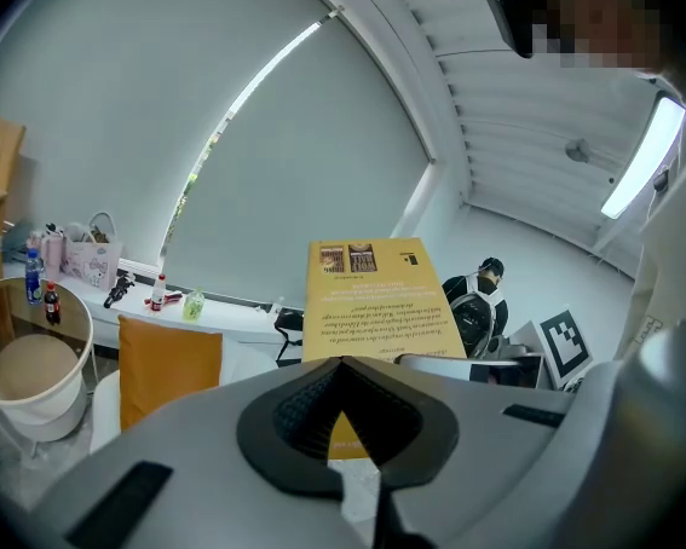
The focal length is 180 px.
Using depth, how far is pixel (321, 302) from pixel (188, 177)? Measure in m. 1.05 m
Using depth, how far is pixel (432, 219) from pixel (241, 292)? Measure in m. 2.20 m
Using depth, how far is pixel (471, 196) from pixel (422, 201)? Measure in m. 1.36 m
Note to self: check how much farther pixel (422, 201) is from the camera than pixel (321, 302). Measure in m. 1.76 m
How much distance separates the camera from pixel (432, 219)? Measure in m. 2.10 m
Determine whether pixel (188, 177) is positioned farther from the camera than pixel (241, 292). Reply YES or NO. NO
Pixel (471, 196) closer than 6 m to the lens? Reply YES or NO. YES
Report the depth value at pixel (374, 125). Measure in m. 1.21 m
